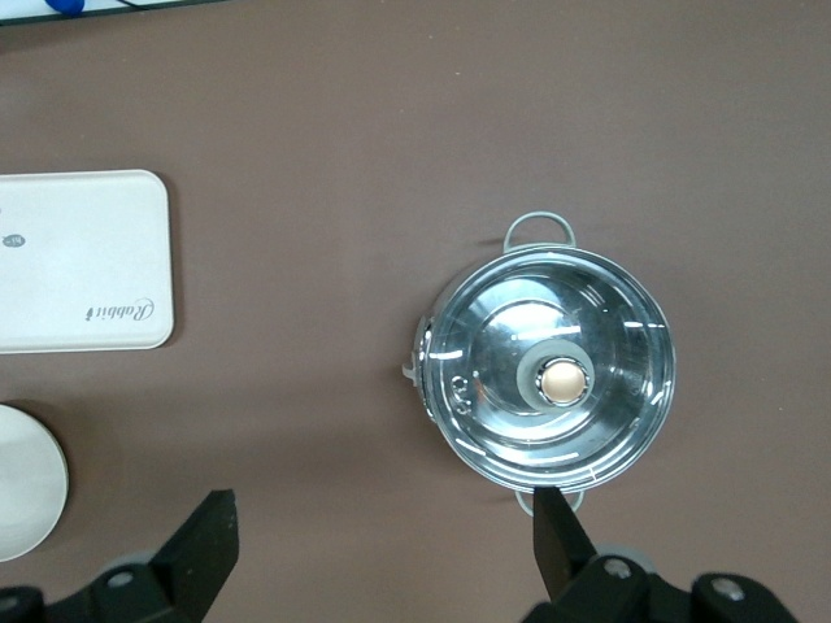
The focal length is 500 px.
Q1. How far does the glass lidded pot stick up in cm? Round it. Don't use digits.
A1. Eighteen centimetres.

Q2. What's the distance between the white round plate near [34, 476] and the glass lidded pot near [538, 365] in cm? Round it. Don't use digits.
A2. Sixty-three centimetres.

